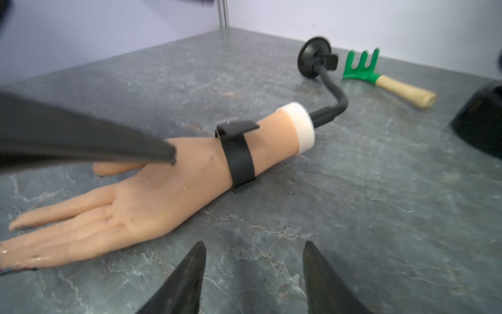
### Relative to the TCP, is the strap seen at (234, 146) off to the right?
No

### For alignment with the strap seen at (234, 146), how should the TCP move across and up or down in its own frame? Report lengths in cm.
1.6 centimeters to the left; 2.6 centimeters up

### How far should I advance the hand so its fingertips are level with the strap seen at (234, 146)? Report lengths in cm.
~7.2 centimeters

